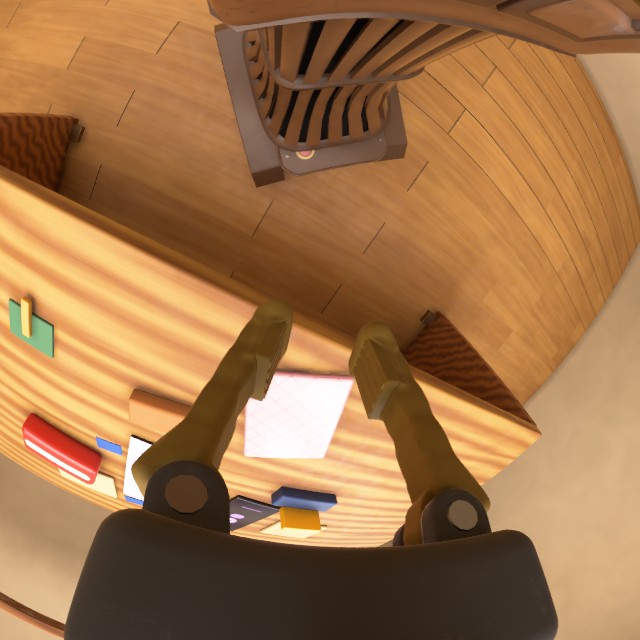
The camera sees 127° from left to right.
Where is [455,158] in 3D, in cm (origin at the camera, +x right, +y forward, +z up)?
(49.4, 85.6, 58.9)

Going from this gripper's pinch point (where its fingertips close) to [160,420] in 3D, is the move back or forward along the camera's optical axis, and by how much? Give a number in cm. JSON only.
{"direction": "forward", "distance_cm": 18.6}

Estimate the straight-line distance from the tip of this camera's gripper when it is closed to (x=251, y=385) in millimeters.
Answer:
48

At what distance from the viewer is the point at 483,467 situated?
24.02 inches

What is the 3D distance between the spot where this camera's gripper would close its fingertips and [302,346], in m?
0.19

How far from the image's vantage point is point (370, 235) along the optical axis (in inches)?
38.56

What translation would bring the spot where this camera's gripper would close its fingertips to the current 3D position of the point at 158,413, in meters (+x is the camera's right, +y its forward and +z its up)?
(-0.207, 0.179, -0.111)

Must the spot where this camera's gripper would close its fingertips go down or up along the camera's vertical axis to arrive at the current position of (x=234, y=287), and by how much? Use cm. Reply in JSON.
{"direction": "up", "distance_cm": 4.3}

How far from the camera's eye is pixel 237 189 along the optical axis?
2.744 ft

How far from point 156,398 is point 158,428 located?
1.79 inches

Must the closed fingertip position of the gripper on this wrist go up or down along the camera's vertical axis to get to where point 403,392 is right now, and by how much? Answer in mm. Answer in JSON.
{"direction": "down", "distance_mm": 18}

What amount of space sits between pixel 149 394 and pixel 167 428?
0.05 metres

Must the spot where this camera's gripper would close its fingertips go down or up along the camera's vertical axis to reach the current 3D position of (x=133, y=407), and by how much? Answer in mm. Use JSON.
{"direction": "down", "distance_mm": 104}

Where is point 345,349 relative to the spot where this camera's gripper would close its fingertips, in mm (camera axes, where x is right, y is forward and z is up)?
(29, 197, -26)

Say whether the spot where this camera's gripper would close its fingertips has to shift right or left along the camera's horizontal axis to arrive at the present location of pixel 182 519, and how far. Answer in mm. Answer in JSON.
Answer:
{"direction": "left", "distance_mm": 27}

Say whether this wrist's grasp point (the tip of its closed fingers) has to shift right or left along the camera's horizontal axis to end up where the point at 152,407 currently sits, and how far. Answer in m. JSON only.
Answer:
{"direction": "left", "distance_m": 0.213}

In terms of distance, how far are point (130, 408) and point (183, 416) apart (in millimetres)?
75

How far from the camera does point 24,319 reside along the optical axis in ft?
0.75

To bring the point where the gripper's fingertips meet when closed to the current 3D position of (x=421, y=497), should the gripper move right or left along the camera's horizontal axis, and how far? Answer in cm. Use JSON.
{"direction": "right", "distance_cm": 2.7}

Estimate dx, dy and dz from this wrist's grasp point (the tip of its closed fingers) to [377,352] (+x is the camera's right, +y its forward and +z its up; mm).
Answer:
(22, -20, -5)
